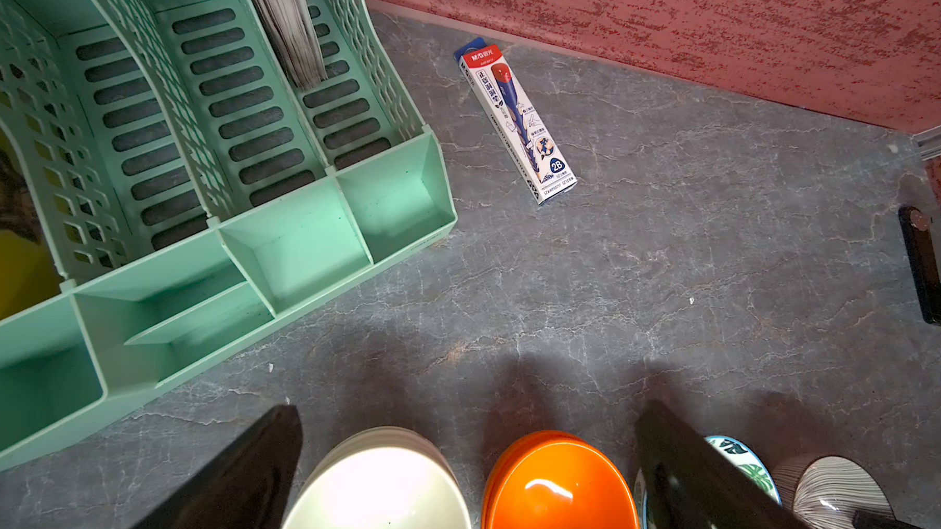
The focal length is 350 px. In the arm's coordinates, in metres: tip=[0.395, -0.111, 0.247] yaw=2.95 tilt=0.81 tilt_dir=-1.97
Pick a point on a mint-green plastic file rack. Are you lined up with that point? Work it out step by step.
Mint-green plastic file rack: pixel (322, 196)
Where the gripper would land if it went straight down: (410, 367)
Gap right in the picture ≈ -0.077 m
Gap up in the picture ≈ 0.119 m
Picture right, in the arm's axes = (cos(yaw), sin(yaw)) = (cos(2.95), sin(2.95)) = (-0.982, 0.190)
Picture up, in the arm's axes = (-sin(yaw), cos(yaw)) = (-0.190, -0.982)
Move = gap right × picture right + gap up × picture up = -0.077 × (-0.982, 0.190) + 0.119 × (-0.190, -0.982) = (0.053, -0.131) m
New position = tip + move = (0.395, -0.111) + (0.053, -0.131) = (0.448, -0.242) m
Distance to move = √(0.053² + (-0.131)²) = 0.141 m
Lined up (within 0.02 m)? 0.141 ≥ 0.02, so no
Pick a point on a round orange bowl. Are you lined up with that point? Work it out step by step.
Round orange bowl: pixel (558, 490)
Where the gripper would land if it went straight down: (410, 367)
Gap right in the picture ≈ 0.117 m
Gap up in the picture ≈ -0.085 m
Picture right, in the arm's axes = (cos(yaw), sin(yaw)) = (cos(2.95), sin(2.95)) = (-0.982, 0.190)
Picture up, in the arm's axes = (-sin(yaw), cos(yaw)) = (-0.190, -0.982)
Move = gap right × picture right + gap up × picture up = 0.117 × (-0.982, 0.190) + (-0.085) × (-0.190, -0.982) = (-0.099, 0.106) m
New position = tip + move = (0.395, -0.111) + (-0.099, 0.106) = (0.296, -0.005) m
Distance to move = √((-0.099)² + 0.106²) = 0.145 m
Lined up (within 0.02 m)? 0.145 ≥ 0.02, so no
